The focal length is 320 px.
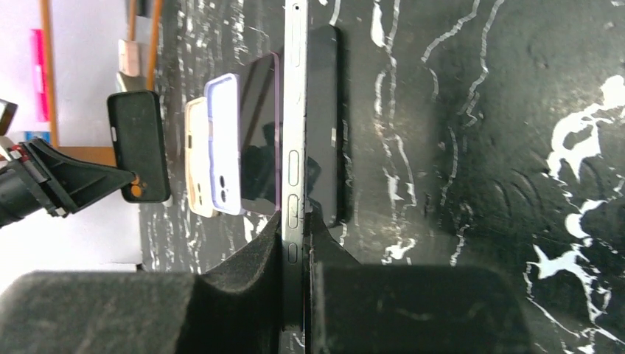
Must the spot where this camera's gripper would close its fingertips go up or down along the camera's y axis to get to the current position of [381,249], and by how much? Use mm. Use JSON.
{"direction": "down", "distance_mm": 28}

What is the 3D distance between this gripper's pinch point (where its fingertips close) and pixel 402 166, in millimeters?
79

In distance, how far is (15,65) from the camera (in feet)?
2.09

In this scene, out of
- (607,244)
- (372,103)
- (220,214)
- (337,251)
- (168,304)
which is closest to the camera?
(168,304)

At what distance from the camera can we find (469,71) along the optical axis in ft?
0.52

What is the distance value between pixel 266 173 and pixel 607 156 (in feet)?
0.78

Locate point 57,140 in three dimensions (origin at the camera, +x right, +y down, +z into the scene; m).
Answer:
(-0.452, -0.070, 0.557)

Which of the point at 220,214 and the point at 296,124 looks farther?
the point at 220,214

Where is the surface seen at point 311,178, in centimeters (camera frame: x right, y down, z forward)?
(-0.1, -0.1, 25.2)

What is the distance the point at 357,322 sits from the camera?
30mm

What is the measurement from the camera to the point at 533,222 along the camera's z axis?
141mm

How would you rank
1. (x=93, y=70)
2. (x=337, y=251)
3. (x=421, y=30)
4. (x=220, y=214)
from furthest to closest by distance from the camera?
(x=93, y=70)
(x=220, y=214)
(x=421, y=30)
(x=337, y=251)

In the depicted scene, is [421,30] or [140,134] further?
[140,134]

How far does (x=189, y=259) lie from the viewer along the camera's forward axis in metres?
0.51

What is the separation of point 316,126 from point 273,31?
110 millimetres

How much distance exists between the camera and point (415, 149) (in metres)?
0.18

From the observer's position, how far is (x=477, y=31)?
0.503 feet

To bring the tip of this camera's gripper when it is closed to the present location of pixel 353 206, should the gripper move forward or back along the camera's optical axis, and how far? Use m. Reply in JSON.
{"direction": "forward", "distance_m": 0.075}

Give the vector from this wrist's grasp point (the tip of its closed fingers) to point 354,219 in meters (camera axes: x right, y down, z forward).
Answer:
(0.037, 0.010, 0.076)

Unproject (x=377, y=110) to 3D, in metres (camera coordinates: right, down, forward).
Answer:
(0.041, -0.044, 0.203)

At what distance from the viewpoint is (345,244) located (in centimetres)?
23.4

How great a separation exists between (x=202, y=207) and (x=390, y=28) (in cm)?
34.3

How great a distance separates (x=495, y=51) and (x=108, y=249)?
88.9cm

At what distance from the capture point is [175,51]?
1.642 feet

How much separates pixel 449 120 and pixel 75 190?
446 millimetres

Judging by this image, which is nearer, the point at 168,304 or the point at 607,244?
the point at 168,304
